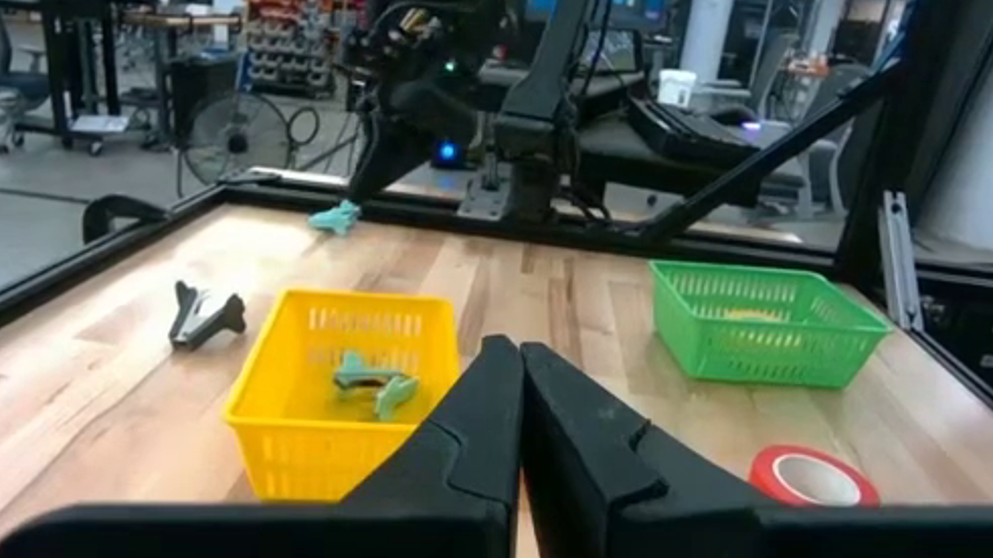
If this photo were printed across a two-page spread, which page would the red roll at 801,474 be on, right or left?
right
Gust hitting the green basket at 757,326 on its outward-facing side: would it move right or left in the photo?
left
